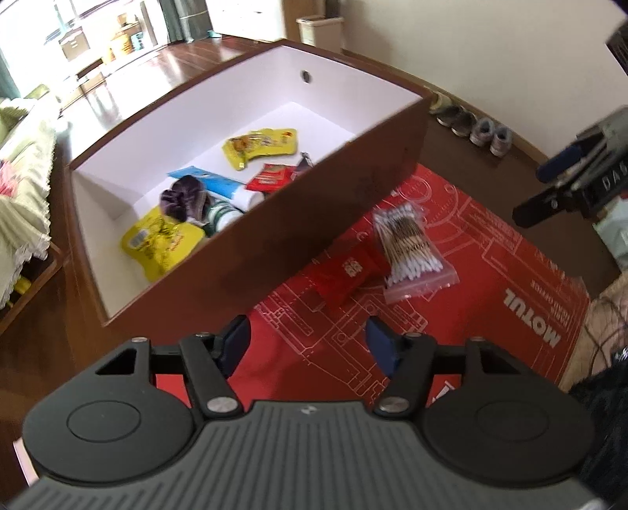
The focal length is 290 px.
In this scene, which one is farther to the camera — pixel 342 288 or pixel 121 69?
pixel 121 69

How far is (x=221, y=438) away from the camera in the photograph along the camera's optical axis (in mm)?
48

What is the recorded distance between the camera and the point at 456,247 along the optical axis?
0.29m

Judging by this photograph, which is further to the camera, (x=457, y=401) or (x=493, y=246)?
(x=493, y=246)

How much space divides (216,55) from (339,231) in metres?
2.91

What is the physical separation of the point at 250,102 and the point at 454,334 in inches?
15.79

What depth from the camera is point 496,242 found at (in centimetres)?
28.4

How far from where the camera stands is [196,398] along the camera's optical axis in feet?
0.21

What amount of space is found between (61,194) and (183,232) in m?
1.92

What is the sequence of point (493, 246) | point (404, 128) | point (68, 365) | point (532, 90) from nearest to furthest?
1. point (404, 128)
2. point (493, 246)
3. point (68, 365)
4. point (532, 90)

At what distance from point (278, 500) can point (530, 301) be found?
319 millimetres

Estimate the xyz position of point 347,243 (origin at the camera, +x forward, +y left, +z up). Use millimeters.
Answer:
(301, -40, 7)

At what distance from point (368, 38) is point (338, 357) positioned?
2164 millimetres

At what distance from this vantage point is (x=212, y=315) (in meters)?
0.23

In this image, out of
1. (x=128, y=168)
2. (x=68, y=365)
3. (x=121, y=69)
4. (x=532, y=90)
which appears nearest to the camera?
(x=128, y=168)

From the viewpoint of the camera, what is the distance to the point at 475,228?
0.29 meters

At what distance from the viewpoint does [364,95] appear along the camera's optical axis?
0.32 metres

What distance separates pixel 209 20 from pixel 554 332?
394.1cm

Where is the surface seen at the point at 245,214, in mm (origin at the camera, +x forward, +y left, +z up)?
(179, 39, 22)

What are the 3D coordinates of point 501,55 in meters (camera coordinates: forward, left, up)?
(1.045, -1.033, 1.047)

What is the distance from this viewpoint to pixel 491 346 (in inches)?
3.20

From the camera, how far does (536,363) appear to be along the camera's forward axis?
0.688 ft

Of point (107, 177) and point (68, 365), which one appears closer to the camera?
point (107, 177)
